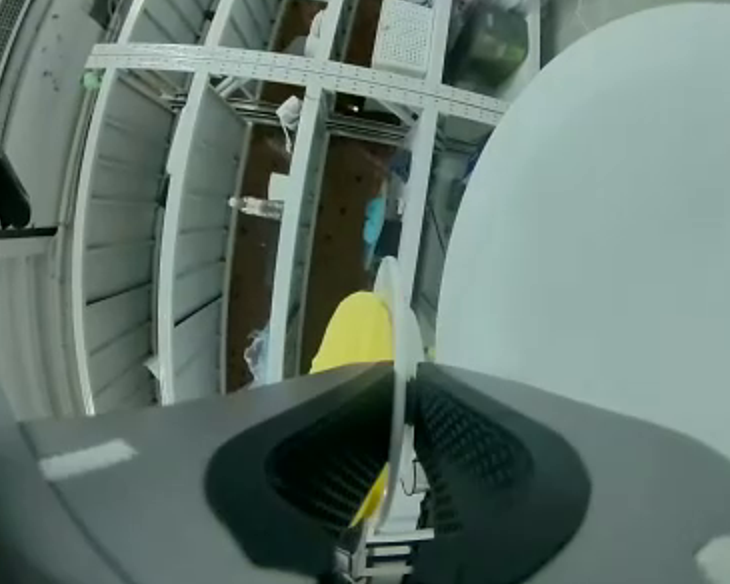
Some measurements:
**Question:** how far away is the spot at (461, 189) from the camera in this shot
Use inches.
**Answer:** about 54.3 inches

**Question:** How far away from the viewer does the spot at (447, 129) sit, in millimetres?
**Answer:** about 1404 millimetres

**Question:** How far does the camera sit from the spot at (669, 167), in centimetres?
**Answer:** about 10.5 centimetres

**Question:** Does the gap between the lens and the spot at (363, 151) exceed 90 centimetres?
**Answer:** yes

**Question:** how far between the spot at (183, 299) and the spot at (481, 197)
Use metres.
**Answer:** about 1.182 metres

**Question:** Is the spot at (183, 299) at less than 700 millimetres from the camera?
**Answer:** no

